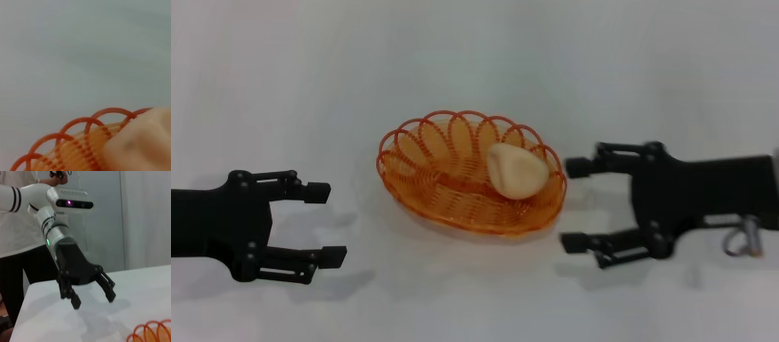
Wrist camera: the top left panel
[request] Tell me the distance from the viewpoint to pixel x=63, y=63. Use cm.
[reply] Depth: 53.7 centimetres.
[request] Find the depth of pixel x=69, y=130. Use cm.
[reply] 43.1 centimetres, roughly.
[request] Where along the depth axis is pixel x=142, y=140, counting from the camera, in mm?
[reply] Somewhere near 357 millimetres.
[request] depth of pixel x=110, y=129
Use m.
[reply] Estimated at 0.385 metres.
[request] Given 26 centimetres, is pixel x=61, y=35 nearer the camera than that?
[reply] Nope.
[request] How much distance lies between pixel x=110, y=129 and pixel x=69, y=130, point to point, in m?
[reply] approx 0.057 metres
